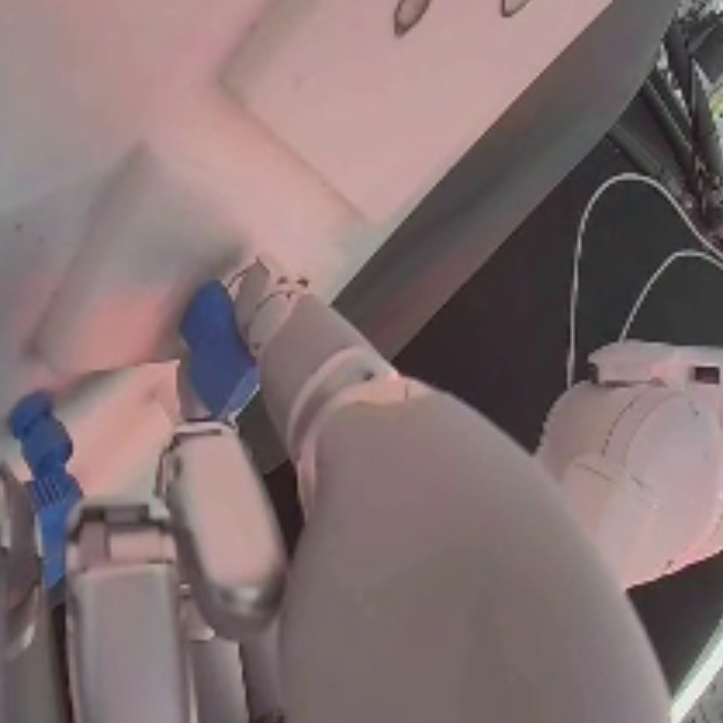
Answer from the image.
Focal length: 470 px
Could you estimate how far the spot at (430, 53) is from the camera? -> about 12.7 cm
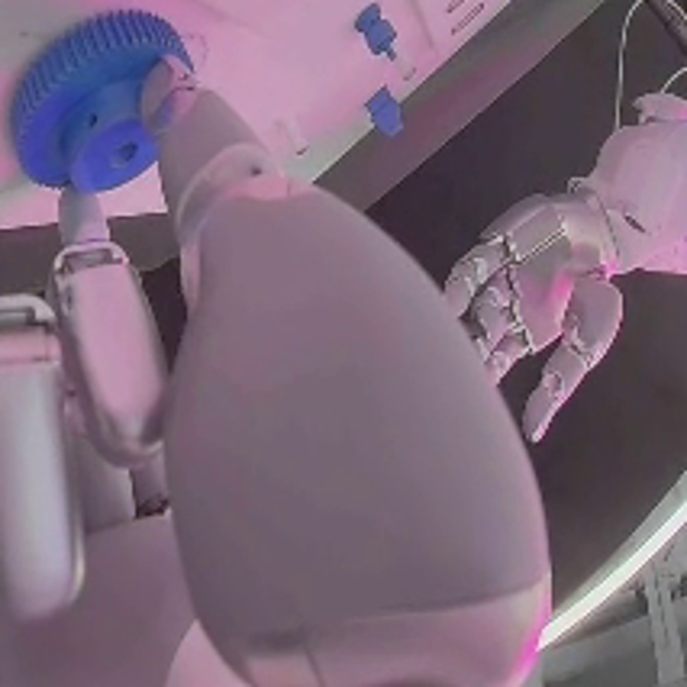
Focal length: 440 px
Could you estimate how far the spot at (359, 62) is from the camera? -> about 22.5 cm
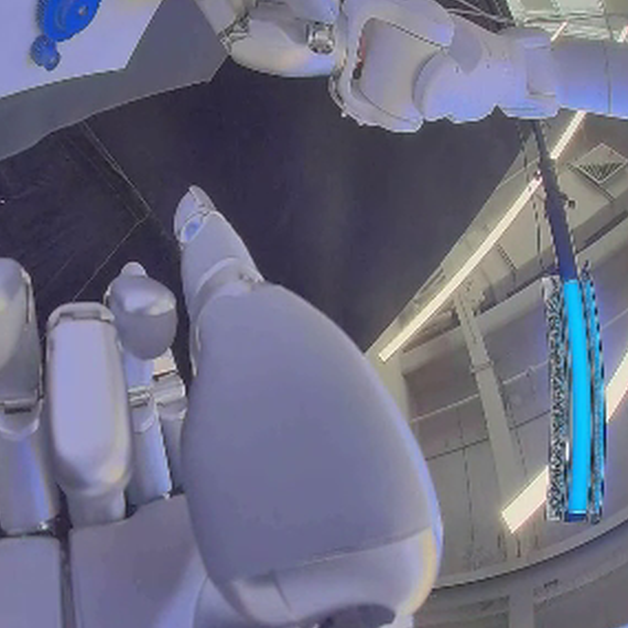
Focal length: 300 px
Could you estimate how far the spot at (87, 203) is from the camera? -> about 67.0 cm
